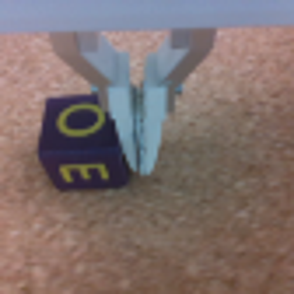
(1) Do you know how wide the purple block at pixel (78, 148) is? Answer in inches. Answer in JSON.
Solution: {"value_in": 1.3}
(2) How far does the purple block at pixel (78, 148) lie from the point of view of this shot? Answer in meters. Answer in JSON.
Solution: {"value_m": 0.157}
